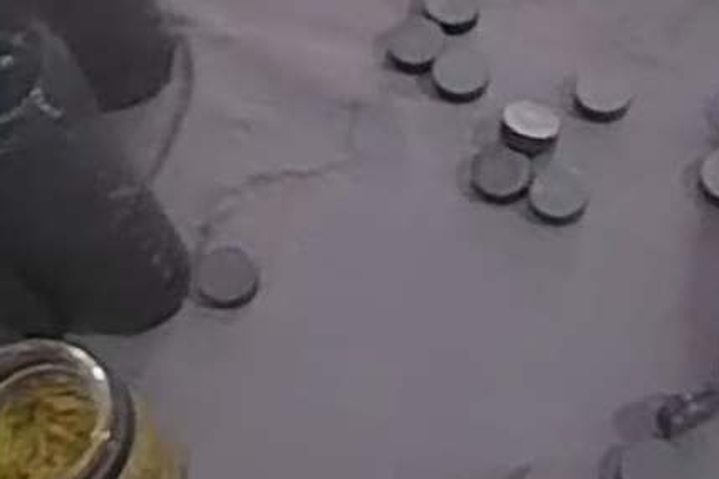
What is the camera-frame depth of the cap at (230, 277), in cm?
69.6
